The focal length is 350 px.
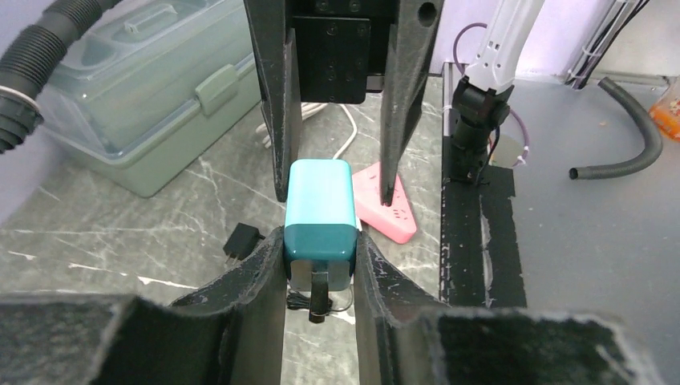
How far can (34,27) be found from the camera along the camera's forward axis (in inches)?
16.97

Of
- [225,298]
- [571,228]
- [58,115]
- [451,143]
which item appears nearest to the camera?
[225,298]

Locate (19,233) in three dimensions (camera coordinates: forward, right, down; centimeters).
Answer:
(55.0, -51.3, 6.3)

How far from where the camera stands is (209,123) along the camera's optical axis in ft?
2.084

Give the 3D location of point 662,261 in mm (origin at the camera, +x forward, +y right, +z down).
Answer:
(514, 485, 100)

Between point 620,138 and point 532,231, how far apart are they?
33.4 centimetres

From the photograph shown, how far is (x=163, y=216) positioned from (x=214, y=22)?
1.109 ft

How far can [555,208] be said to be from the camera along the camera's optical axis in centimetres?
57.3

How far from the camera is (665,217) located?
56.2cm

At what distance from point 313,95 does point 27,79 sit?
41.6 cm

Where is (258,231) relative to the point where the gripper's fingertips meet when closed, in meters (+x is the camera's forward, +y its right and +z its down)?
(0.380, -0.117, 0.039)

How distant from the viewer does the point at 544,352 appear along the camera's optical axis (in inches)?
1.26

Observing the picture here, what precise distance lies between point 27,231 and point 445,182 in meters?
0.698

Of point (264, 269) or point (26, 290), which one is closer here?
point (264, 269)

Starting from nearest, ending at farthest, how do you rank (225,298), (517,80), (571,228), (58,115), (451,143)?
(225,298)
(58,115)
(571,228)
(451,143)
(517,80)

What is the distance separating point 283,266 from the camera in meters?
0.115

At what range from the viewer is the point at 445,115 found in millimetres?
724

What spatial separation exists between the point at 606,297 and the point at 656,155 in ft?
1.060

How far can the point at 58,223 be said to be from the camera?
563 mm

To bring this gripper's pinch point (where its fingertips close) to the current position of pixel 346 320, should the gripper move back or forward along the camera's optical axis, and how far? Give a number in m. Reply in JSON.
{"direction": "back", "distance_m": 0.117}

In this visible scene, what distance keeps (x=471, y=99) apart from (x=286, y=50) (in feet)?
1.579

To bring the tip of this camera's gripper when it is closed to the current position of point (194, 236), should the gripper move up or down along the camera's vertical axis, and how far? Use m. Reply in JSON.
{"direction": "down", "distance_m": 0.048}

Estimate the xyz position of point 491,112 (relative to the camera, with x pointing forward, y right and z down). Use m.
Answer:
(0.559, 0.248, -0.133)

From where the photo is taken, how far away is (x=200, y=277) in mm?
504

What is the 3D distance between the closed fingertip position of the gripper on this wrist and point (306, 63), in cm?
9.7

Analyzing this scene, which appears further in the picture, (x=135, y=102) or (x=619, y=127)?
(x=619, y=127)
